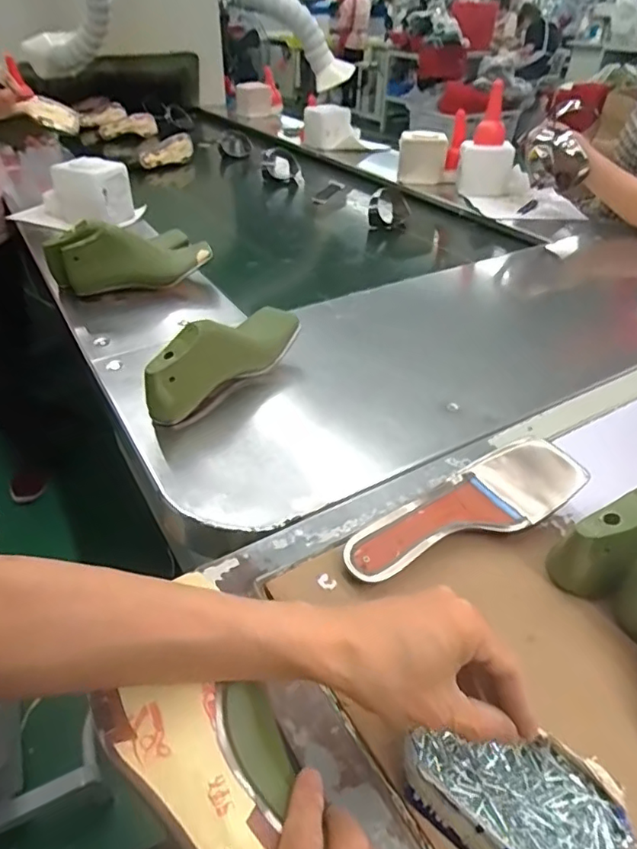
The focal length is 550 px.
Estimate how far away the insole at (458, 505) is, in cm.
49.7
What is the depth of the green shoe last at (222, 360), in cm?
67.0
